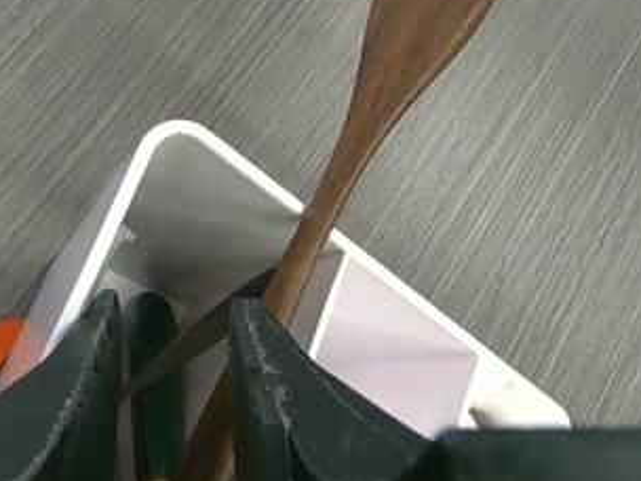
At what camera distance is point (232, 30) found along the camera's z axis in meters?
0.292

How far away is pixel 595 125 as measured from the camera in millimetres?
355

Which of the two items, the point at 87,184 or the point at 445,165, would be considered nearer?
the point at 87,184

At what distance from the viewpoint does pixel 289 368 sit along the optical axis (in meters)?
0.107

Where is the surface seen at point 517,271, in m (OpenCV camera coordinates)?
(0.073, 0.011, 0.327)

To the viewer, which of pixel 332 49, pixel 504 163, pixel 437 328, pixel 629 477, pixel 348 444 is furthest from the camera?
pixel 504 163

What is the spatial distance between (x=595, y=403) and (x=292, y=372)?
0.834 feet

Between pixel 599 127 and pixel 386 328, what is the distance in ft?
0.641

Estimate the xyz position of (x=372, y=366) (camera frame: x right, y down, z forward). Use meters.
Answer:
(0.013, 0.033, 0.224)

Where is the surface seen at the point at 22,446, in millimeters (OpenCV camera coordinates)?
(-29, 20, 78)

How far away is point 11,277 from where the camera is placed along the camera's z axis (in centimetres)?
24.6

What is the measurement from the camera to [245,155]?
0.939 ft

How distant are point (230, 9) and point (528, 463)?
0.905 ft

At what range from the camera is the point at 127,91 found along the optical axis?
0.272m

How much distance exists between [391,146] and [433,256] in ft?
0.141

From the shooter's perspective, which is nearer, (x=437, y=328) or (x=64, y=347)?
(x=64, y=347)

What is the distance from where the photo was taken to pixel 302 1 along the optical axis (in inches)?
12.05

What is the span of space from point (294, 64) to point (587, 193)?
0.132 metres

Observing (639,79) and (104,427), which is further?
(639,79)

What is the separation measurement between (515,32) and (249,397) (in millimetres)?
282

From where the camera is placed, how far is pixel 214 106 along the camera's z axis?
284 mm

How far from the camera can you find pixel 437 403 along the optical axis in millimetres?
207

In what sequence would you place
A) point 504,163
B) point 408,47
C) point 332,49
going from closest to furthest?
point 408,47, point 332,49, point 504,163
